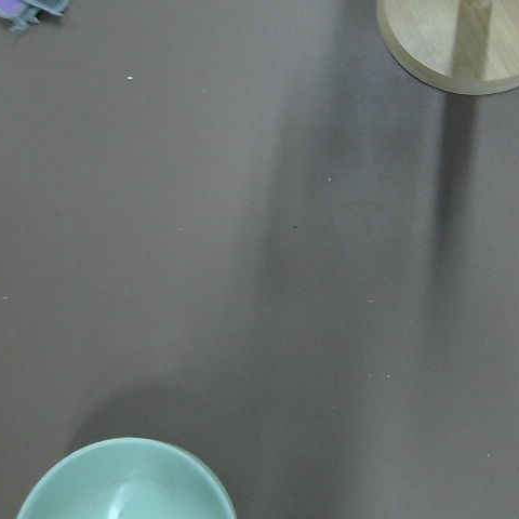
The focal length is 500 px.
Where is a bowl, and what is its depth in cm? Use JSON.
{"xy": [118, 478], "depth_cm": 32.6}
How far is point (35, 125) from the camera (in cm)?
39.4
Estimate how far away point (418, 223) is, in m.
0.364
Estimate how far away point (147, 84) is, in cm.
39.6
